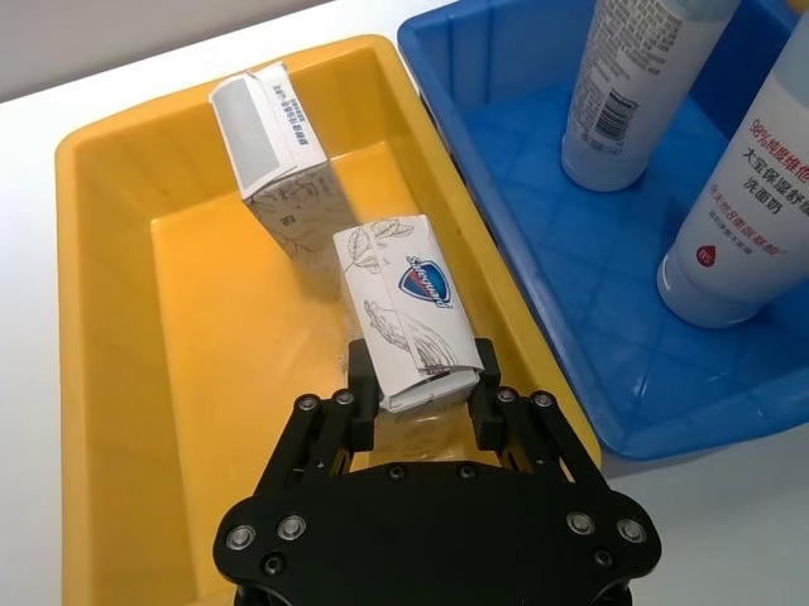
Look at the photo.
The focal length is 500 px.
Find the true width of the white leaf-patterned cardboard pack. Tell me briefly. Around 33 mm, I'd say.
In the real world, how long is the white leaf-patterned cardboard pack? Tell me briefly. About 61 mm, I think.
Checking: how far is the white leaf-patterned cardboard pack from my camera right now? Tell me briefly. 154 mm.
